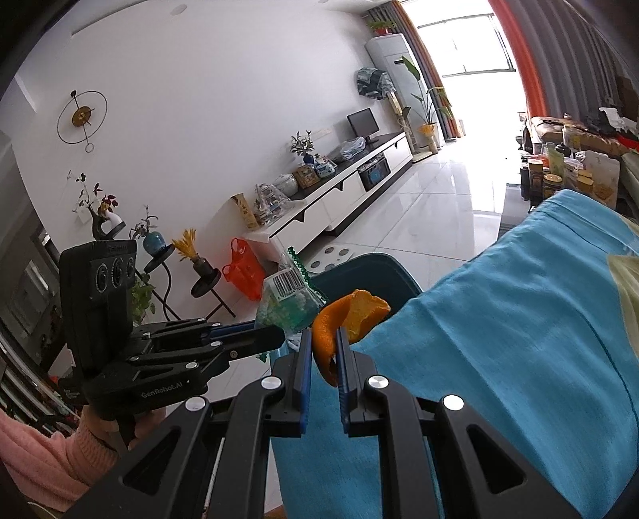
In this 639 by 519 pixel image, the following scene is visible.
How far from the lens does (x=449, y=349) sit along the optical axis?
0.484 ft

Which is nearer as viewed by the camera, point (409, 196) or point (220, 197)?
point (220, 197)

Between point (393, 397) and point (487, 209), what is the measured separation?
5.921 ft

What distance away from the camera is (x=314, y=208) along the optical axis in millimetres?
1701

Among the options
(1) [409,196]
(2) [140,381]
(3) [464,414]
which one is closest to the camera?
(3) [464,414]

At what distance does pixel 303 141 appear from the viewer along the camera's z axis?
183.3 centimetres

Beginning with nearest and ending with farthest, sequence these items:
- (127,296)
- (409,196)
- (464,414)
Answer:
(464,414) < (127,296) < (409,196)

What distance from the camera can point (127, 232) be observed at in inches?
46.22

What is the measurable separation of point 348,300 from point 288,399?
7.4cm

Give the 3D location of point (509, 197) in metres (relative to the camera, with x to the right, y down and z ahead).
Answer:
(0.768, -0.327, 0.753)

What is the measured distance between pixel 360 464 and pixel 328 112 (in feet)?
8.395

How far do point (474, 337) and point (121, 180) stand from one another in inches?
71.20

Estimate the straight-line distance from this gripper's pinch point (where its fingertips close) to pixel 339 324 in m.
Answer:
0.014

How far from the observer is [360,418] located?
6.8cm

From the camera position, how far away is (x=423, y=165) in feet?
7.822

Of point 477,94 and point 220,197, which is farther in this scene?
point 477,94

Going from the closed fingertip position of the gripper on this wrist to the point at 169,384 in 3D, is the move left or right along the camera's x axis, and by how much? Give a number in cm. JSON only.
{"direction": "left", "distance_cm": 8.3}

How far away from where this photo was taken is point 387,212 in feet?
6.128

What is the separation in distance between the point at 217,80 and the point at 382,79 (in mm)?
1879

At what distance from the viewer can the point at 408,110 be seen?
7.706 ft

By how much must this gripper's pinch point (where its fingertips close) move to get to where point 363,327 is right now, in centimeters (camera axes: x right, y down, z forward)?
(2.2, -0.9, 0.3)

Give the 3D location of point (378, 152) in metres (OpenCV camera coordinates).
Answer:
(0.524, -1.154, 2.034)

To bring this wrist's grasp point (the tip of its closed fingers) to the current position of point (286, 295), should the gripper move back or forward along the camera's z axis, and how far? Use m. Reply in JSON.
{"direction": "forward", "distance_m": 0.042}

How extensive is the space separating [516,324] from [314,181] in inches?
72.71

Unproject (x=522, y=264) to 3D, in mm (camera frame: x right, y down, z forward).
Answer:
(174, -11, 161)

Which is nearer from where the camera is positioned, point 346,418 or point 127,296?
point 346,418

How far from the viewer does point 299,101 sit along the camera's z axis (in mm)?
1782
